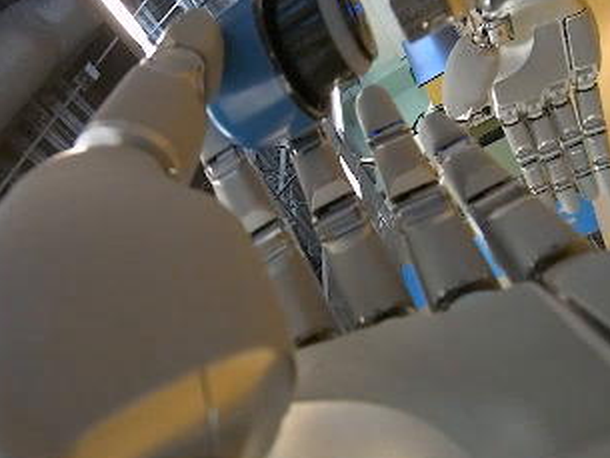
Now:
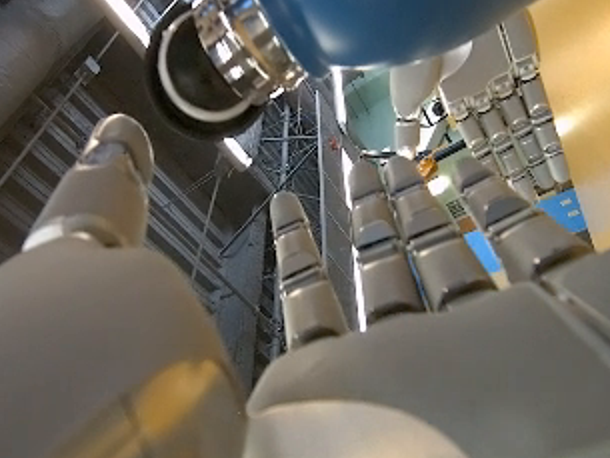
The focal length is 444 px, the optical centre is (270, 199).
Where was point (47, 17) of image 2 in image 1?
[45, 21]
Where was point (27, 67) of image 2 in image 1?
[26, 72]
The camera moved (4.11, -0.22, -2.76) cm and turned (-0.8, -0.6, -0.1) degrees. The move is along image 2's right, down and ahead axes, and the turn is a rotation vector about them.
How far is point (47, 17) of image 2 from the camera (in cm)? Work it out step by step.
In image 1: (45, 21)
Lens distortion: small, but non-square pixels can throw off triangulation
Estimated depth ≈ 269.4 cm
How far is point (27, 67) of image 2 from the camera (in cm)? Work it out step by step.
In image 1: (26, 72)
Lens distortion: small, but non-square pixels can throw off triangulation
Estimated depth ≈ 245.2 cm
